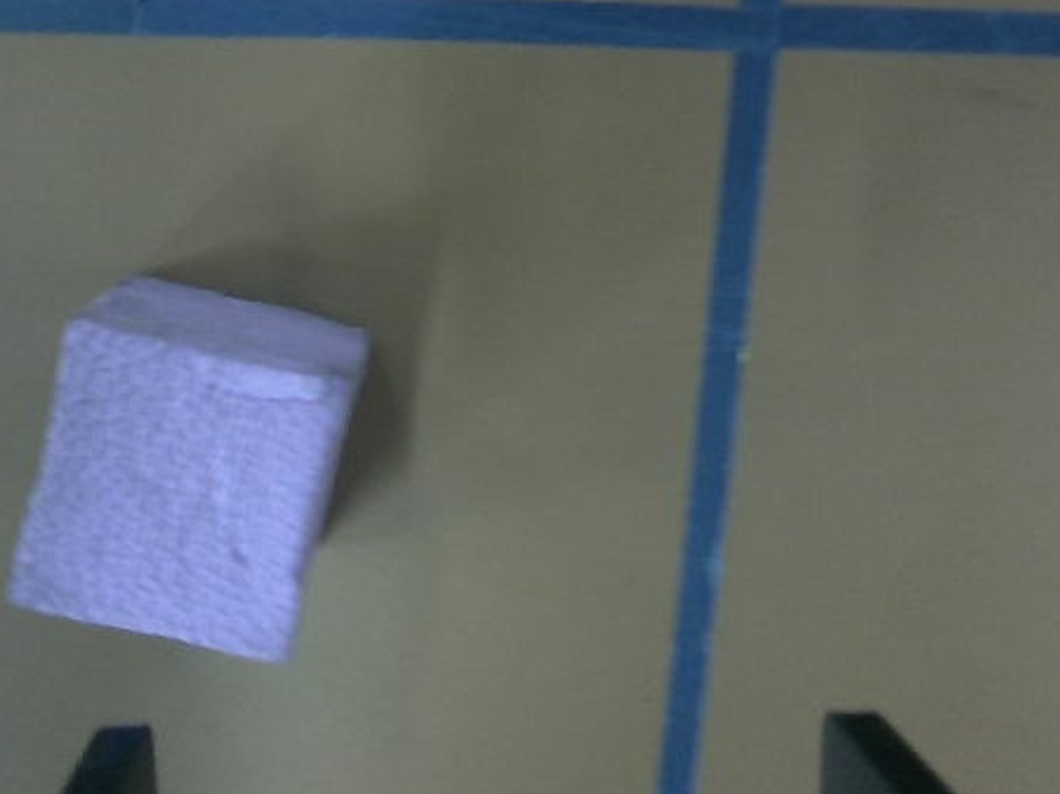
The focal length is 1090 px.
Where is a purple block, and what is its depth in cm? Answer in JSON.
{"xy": [201, 406], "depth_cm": 21.0}
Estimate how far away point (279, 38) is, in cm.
25.1
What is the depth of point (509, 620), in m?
0.279
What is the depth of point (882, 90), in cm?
25.3
